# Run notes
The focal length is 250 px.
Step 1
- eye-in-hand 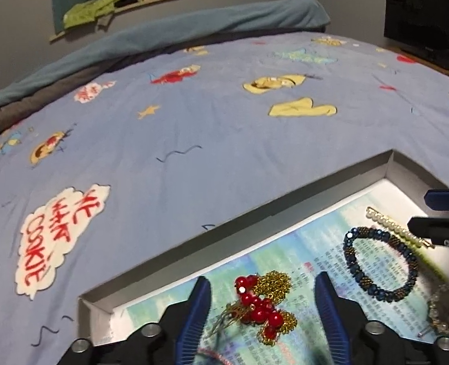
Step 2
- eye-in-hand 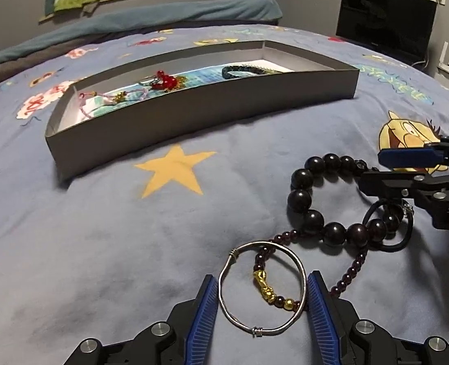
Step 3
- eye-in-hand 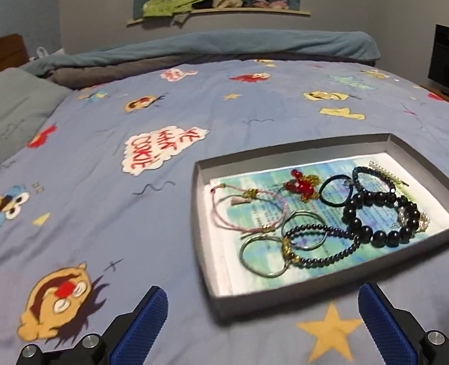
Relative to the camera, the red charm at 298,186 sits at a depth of 28.3 cm.
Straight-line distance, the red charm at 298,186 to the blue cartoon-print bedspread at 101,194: 26.2 cm.
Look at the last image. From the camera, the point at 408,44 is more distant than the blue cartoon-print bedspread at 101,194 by 109.1 cm.
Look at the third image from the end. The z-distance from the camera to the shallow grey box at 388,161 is 19.7 cm.
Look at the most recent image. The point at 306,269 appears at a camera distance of 19.8 cm.
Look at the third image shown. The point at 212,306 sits 18.5 cm from the camera.
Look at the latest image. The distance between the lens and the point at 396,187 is 26.8 cm.
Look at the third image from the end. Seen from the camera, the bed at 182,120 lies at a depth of 38.1 cm.
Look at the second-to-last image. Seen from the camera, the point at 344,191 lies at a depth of 16.2 cm.
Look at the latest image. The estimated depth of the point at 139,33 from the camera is 185.4 cm.
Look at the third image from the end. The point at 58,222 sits 25.4 cm from the camera.
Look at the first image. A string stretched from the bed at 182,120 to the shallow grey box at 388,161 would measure 29.3 cm.
